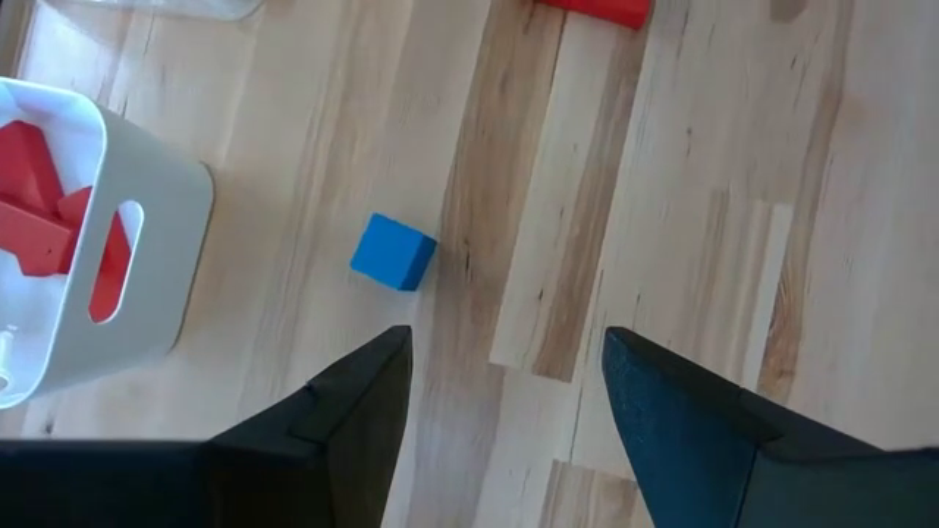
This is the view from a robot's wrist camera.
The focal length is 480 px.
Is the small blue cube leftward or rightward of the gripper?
left
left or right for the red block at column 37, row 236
left
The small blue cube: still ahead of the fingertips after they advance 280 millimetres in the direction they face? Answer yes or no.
no
